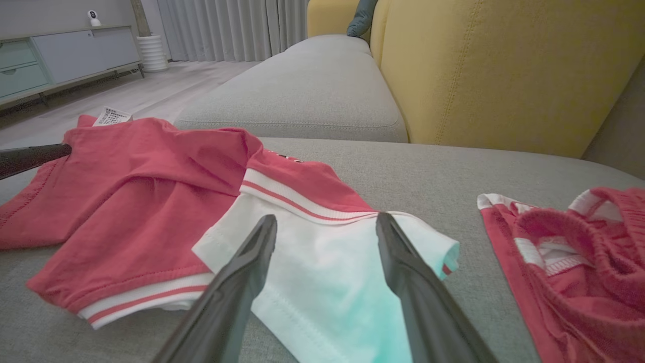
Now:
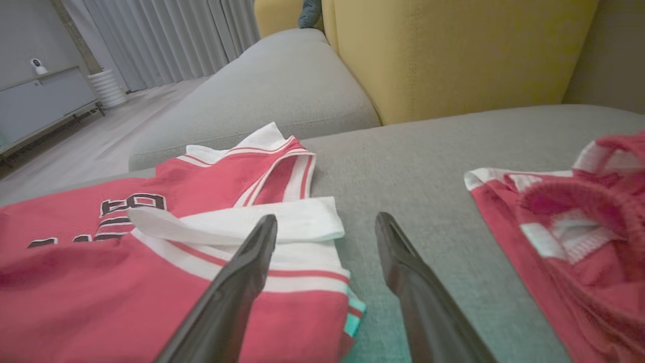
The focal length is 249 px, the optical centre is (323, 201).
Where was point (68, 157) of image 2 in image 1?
[103, 108]
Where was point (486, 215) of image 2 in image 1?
[489, 230]
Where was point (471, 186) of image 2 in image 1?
[482, 206]
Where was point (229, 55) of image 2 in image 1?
[272, 46]
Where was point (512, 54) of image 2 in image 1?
[543, 105]
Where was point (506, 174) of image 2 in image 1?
[512, 202]
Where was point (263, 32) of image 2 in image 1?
[311, 31]
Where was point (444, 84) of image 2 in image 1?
[476, 118]
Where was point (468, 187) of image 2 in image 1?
[479, 207]
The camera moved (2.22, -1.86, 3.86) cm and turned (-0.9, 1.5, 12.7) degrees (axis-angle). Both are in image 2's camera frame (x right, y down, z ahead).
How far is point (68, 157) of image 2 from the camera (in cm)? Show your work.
Same point in image 1: (103, 108)
Lens distortion: too large to triangulate
Estimated depth: about 168.3 cm
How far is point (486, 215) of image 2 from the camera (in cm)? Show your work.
Same point in image 1: (489, 230)
Lens distortion: small
Without the rotation = (489, 230) rotated by (0.9, -1.5, -12.7) degrees = (482, 190)
Shift in y = 190 - 215 = -25 px
Pixels from centre = 190 - 201 = -11 px
Depth = (focal length * move down - pixels from centre * move ahead) / shift = (249 * (-1.86) - (-11) * 3.86) / (-25) = (-463.14 - (-42.46)) / (-25) = -420.68 / (-25) = 16.8 cm
